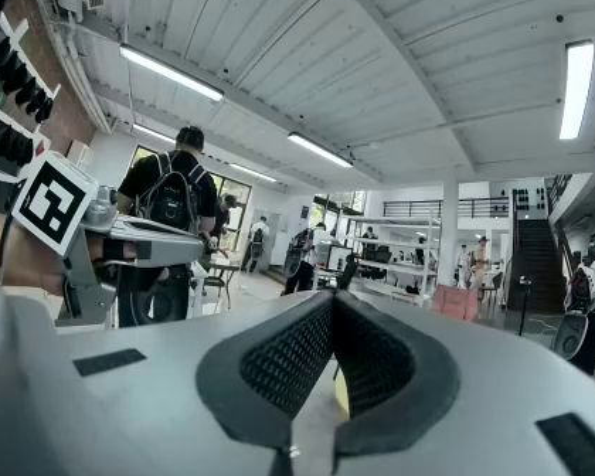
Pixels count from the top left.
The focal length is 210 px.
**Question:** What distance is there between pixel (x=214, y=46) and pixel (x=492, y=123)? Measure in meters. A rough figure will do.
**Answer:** 3.31 m

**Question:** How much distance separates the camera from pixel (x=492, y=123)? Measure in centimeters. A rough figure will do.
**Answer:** 164 cm

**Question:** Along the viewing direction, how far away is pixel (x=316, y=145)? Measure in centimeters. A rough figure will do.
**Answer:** 277 cm

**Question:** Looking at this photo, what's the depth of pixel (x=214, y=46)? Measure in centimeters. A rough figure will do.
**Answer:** 166 cm

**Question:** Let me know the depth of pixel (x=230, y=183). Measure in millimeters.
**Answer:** 5575 mm

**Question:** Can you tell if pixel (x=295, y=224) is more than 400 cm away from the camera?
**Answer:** yes

